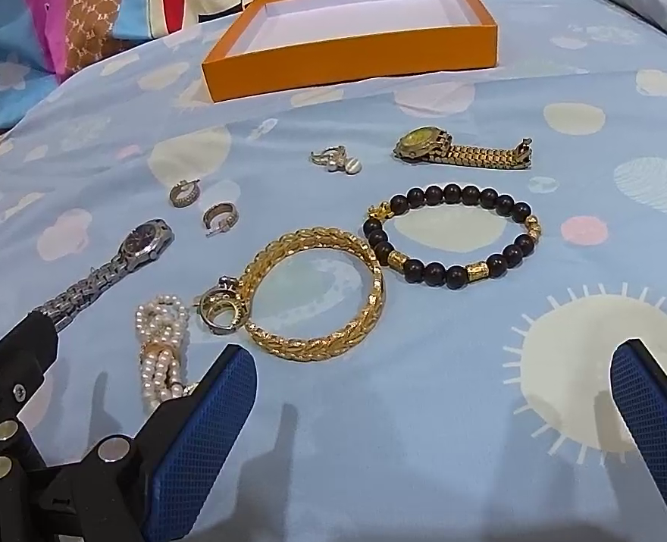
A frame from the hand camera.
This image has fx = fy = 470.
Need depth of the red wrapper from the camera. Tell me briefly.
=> I can't see the red wrapper here.
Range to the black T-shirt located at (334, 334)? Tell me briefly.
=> I don't see any black T-shirt in this image.
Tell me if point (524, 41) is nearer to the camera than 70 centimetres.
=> Yes.
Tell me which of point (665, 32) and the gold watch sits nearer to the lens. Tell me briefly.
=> The gold watch is nearer.
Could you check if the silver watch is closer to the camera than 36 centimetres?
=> Yes.
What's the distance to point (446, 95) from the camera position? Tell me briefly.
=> Close to 26.2 centimetres.
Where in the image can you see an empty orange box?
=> (349, 64)
